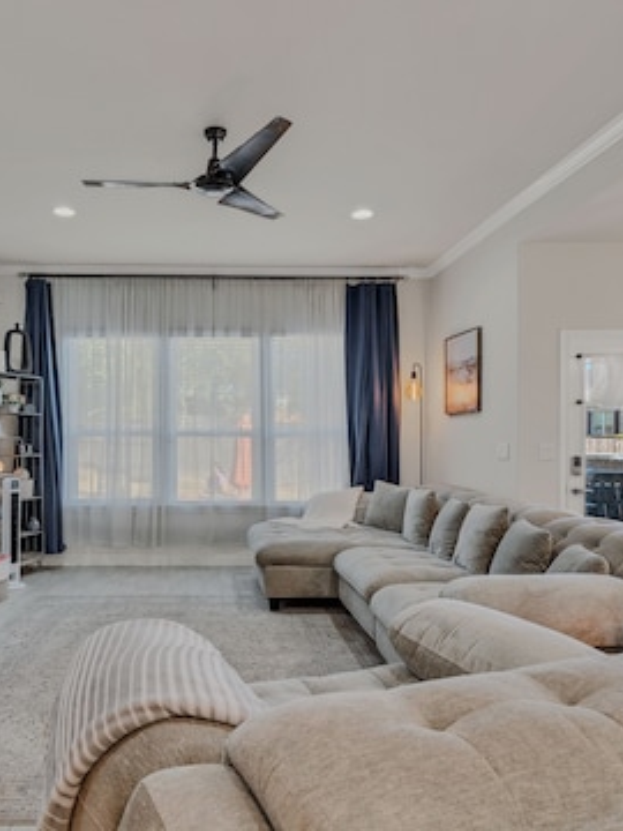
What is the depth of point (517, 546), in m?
3.188
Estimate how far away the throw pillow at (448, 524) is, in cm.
414.1
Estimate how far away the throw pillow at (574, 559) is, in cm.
280.9
